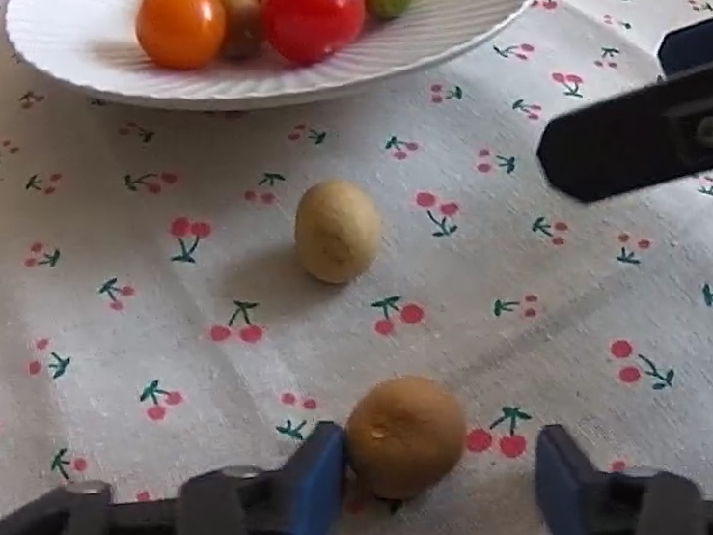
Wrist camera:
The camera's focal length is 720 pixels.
Q1. Guess how far the browner kiwi near (406,438) is from the lens.
A1. 6 inches

Q2. Tell me: the pale kiwi near (337,231) or the white ribbed plate near (86,9), which is nearer the camera?
A2. the pale kiwi

Q3. Determine whether the pale kiwi near (337,231) is narrower than 2 inches. (Y/N)
A3. Y

